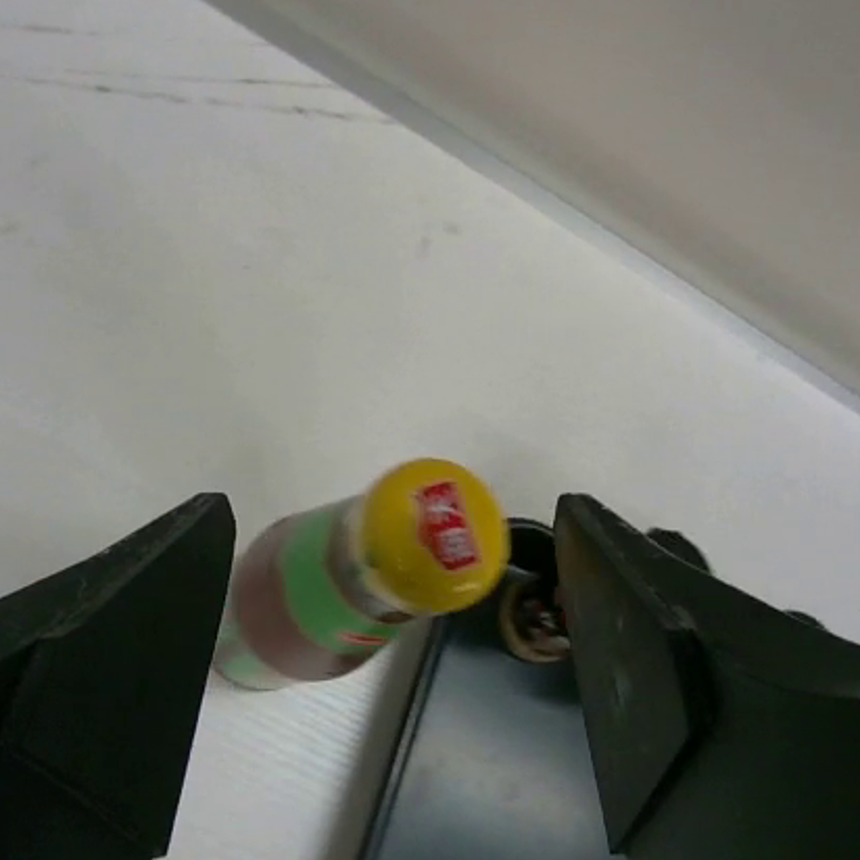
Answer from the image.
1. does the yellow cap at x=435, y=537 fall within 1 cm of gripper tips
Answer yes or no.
No
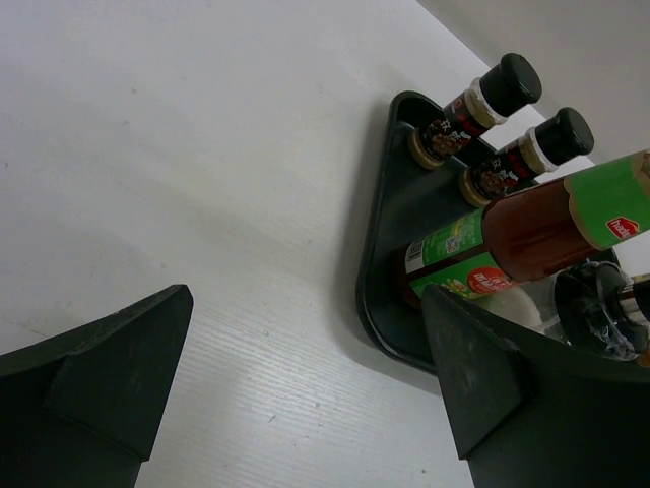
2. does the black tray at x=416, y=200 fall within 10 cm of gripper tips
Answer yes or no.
No
